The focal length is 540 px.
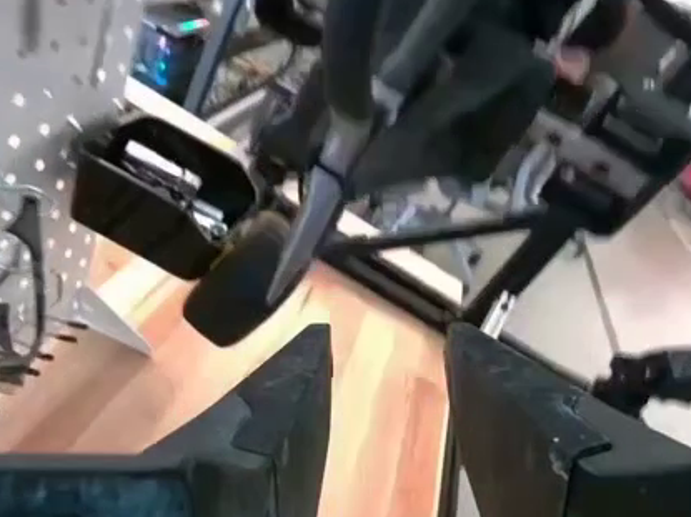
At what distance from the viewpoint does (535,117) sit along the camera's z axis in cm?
18.4

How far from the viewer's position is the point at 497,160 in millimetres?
196

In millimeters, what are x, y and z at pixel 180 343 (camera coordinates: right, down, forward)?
(-164, 84, 537)

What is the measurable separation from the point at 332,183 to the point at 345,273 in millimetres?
612

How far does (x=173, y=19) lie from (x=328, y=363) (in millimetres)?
2216

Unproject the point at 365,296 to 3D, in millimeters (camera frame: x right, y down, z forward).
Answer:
(28, 54, 760)

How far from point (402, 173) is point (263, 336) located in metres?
0.45

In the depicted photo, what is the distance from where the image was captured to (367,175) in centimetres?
16.7

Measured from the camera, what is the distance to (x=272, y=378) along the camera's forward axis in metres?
0.08

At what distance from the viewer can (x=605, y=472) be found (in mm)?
54

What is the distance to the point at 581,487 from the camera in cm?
5.7

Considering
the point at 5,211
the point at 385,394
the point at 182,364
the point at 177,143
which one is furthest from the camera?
the point at 385,394

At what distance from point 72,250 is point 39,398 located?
123 mm

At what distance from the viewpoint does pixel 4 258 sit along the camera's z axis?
1.073 ft

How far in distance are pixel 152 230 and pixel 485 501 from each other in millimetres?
312

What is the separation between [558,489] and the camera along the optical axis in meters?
0.06

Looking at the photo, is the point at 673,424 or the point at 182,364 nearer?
the point at 182,364

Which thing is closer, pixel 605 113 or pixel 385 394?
pixel 605 113

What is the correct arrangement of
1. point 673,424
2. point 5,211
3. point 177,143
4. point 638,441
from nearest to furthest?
point 638,441
point 5,211
point 177,143
point 673,424

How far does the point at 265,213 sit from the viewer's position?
391mm

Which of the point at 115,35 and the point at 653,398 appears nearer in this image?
the point at 115,35

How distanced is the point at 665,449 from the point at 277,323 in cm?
58.3

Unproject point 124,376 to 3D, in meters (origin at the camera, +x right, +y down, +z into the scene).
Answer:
(-0.196, 0.104, 0.476)
